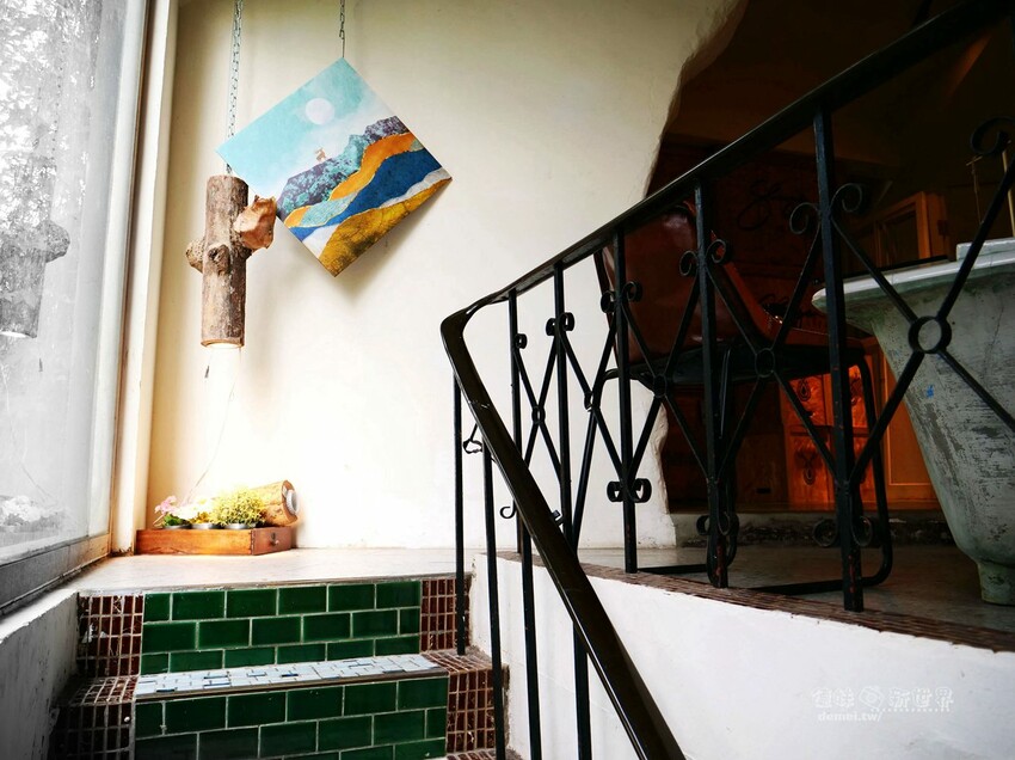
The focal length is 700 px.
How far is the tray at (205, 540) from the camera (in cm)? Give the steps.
Edges: (135, 542), (295, 540)
True size ~ 52.5 cm
Size in pixels = sqrt((295 - 135)**2 + (542 - 540)**2) = 160 px
Depth = focal length * true size / size in pixels = 700 * 52.5 / 160 = 229.7 cm
